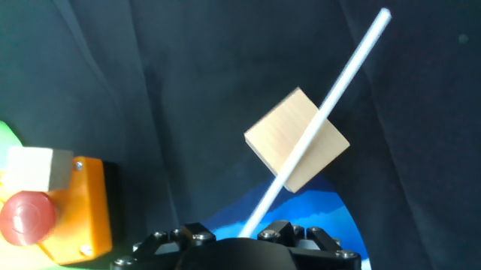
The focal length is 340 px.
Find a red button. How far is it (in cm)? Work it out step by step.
Position in the image: (49, 206)
Edges: (28, 191), (28, 244)
Apparent size = 244 - 191 = 53 px
Real size ≈ 3.6 cm
Distance = focal length × real size / apparent size = 340 × 3.6 / 53 = 23.1 cm
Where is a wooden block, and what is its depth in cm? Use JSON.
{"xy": [289, 135], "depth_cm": 26.7}
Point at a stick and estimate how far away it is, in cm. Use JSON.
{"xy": [323, 119], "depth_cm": 26.6}
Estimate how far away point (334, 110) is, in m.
0.33
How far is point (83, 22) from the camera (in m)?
0.35
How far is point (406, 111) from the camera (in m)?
0.33
